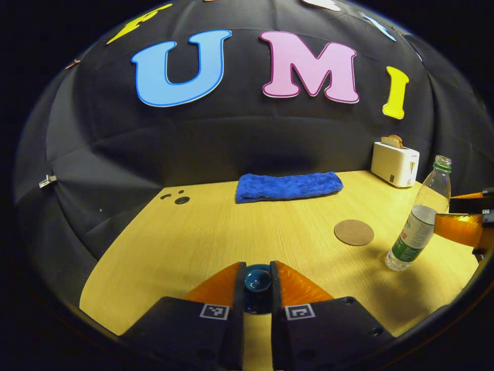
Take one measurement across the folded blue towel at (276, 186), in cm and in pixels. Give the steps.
Real size: about 35.5 cm
Opposite edges: (236, 189), (342, 182)
Apparent size = sqrt((342 - 236)^2 + (189 - 182)^2) = 106 px
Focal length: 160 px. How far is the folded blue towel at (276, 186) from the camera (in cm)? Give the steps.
Depth = focal length * real size / apparent size = 160 * 35.5 / 106 = 53.6 cm
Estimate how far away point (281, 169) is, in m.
0.616
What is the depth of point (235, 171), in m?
0.605
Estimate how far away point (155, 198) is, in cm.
56.7
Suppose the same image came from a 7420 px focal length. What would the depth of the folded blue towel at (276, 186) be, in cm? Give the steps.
Depth = focal length * real size / apparent size = 7420 * 35.5 / 106 = 2485.0 cm
